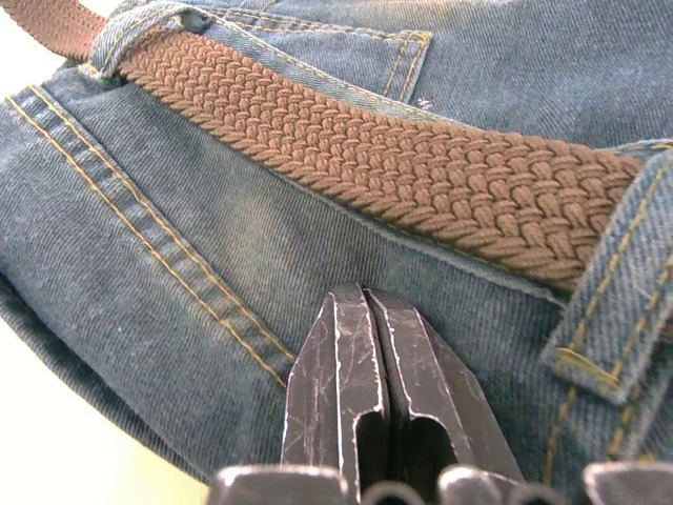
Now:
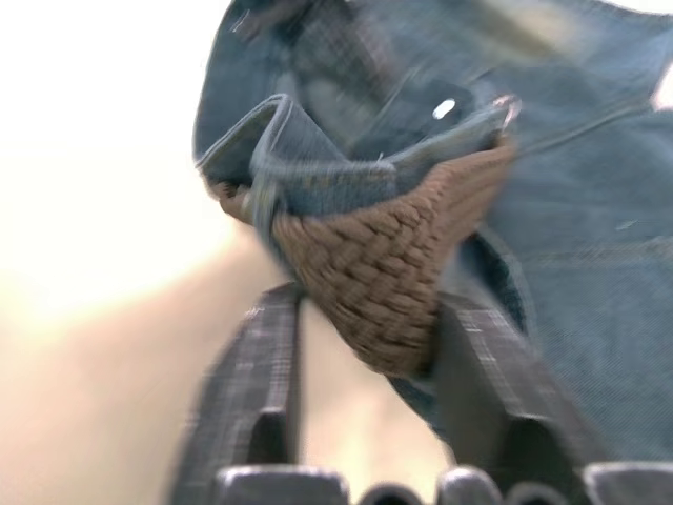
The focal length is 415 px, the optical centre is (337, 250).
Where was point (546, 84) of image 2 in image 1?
out of view
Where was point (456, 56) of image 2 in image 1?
out of view
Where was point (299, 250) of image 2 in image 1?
moved
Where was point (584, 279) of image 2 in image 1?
out of view
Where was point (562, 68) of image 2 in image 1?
out of view
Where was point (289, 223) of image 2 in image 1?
moved
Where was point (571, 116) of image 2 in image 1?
out of view
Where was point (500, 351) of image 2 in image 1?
on the gripper
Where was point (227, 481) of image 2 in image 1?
on the gripper
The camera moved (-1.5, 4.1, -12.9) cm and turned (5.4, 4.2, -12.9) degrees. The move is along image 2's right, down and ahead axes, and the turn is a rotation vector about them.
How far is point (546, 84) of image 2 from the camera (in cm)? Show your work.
In image 1: out of view, so can't triangulate
Depth ≈ 28.0 cm
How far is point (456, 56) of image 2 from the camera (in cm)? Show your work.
In image 1: out of view, so can't triangulate
Depth ≈ 28.9 cm
